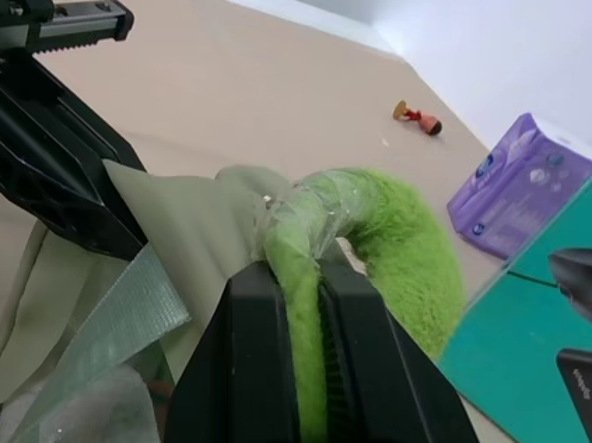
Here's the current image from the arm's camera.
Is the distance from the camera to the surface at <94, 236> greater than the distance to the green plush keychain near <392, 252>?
Yep.
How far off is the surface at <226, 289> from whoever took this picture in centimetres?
7.9
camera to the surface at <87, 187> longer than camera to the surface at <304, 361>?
Yep.
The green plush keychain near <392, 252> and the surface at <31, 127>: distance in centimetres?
9.2
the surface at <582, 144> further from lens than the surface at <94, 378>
Yep.
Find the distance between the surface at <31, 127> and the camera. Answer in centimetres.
13.2
